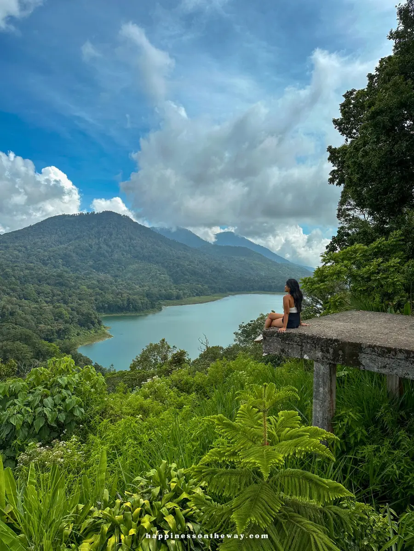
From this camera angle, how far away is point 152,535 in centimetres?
133

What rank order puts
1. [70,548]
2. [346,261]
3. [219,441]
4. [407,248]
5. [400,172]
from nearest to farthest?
[70,548], [219,441], [346,261], [407,248], [400,172]

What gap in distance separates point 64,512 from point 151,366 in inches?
742

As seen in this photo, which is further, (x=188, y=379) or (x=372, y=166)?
(x=372, y=166)

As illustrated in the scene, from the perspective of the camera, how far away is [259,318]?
25609 millimetres

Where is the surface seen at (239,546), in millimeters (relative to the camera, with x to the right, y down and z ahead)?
(112, 941, 1092)

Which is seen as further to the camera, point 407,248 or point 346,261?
point 407,248

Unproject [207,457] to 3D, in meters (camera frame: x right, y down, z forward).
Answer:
(0.00, 0.73, 1.26)

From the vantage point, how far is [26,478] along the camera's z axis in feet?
7.29

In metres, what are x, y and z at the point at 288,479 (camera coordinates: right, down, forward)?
(0.32, 0.80, 1.23)

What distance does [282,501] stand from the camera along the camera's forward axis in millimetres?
1263

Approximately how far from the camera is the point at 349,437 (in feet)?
6.73

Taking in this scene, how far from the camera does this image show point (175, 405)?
3869 mm

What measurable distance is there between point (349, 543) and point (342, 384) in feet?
5.23

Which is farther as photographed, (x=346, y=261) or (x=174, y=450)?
(x=346, y=261)

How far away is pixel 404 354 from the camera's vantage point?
5.57 ft

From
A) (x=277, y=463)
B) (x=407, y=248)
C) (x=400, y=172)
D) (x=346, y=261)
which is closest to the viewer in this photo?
(x=277, y=463)

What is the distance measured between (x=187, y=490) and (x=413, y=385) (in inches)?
76.2

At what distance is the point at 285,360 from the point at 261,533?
4.69 meters

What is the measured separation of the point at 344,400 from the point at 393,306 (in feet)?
6.91

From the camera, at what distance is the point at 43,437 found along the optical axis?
125 inches

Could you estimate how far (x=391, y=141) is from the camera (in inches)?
352

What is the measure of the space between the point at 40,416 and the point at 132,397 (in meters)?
1.40
